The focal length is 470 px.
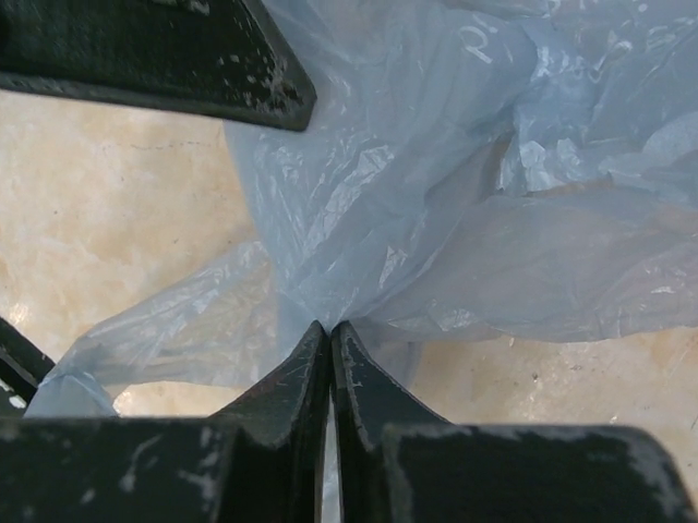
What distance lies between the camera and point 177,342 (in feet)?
0.708

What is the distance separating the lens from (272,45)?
0.372 feet

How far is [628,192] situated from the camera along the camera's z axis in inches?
7.10

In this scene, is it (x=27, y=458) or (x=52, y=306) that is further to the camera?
(x=52, y=306)

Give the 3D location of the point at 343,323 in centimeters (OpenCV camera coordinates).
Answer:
(-0.2, 1.8, 14.1)

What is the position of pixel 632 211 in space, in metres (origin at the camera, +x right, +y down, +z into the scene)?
(0.110, -0.019, 0.183)

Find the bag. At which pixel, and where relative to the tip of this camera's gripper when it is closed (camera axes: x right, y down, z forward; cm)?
[536, 174], offset (7.7, -5.5, 3.1)

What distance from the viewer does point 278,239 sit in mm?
181

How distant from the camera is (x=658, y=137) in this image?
0.175 metres

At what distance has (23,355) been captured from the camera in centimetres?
28.6

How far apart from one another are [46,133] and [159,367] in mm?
162

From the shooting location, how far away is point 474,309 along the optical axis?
19.8cm

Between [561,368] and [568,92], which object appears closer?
[568,92]

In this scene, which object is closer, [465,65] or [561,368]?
[465,65]

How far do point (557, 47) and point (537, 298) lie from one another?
9.7 cm

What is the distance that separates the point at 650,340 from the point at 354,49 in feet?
0.557

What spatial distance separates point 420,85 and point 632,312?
0.128 meters

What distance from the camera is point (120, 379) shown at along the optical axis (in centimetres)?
22.1
